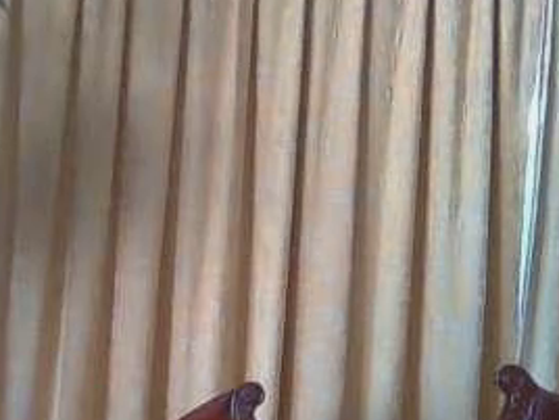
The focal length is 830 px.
**Question:** If I'm looking through this camera, how far away is the surface at 122,32, in feet?
**Answer:** The surface at 122,32 sits about 8.1 feet away.

**Question:** Kindly provide the distance between the surface at 297,218 and the surface at 253,24. Give it in feet.
**Answer:** Around 1.9 feet, point to point.

**Question:** Camera distance of the surface at 69,84, in feet?
**Answer:** I'd say 8.1 feet.

**Question:** Depth of the surface at 253,24 from the viewer, in feet?
**Answer:** I'd estimate 8.2 feet.

